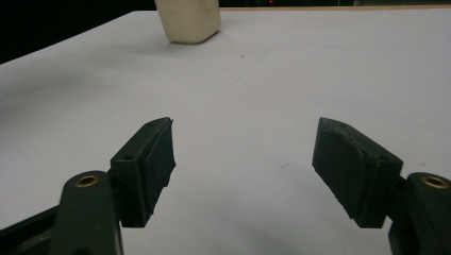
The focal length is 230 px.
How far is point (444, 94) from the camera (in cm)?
19.1
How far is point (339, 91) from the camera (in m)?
0.218
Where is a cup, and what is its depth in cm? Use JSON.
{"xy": [189, 20], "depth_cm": 34.7}
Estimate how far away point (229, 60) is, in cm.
31.2
